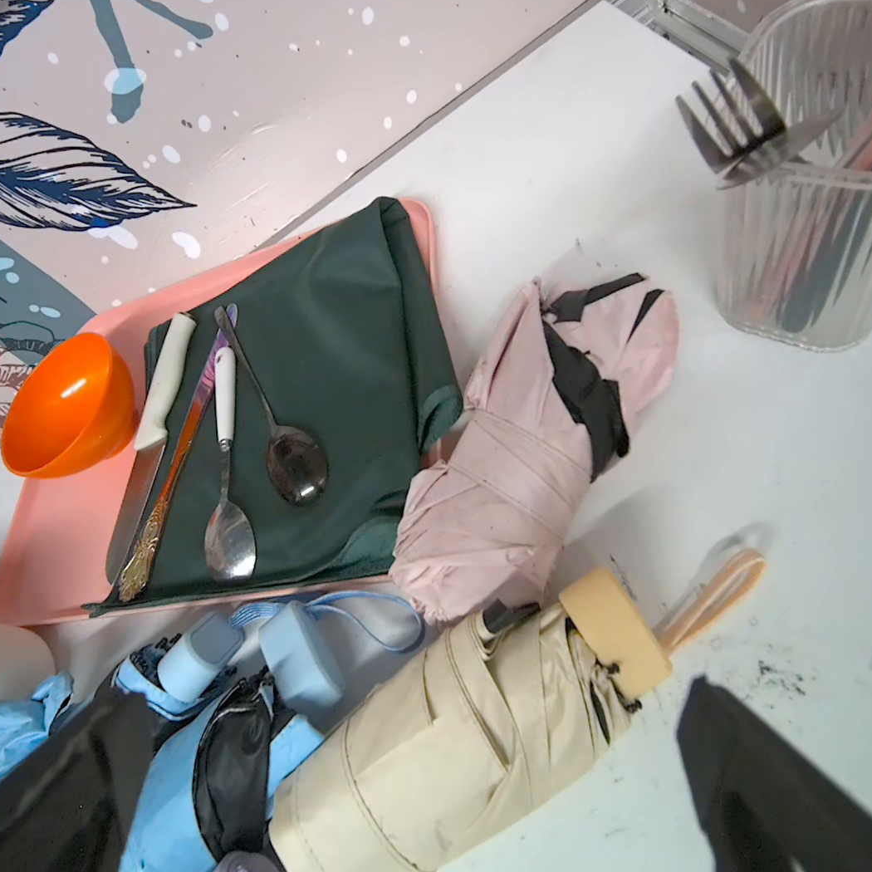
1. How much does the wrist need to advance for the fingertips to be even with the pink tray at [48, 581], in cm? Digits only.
25.8
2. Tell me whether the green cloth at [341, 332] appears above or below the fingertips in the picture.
above
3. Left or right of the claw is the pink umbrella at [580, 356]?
right
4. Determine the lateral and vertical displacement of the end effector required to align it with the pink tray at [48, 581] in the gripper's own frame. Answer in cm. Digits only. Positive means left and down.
[+27.8, +22.3]
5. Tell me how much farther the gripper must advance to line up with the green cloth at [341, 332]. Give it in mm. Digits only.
302
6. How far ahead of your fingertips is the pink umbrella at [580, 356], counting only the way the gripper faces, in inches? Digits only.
6.9
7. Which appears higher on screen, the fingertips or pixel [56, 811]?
the fingertips
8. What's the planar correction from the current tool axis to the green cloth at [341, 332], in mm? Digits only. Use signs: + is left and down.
[+49, +50]
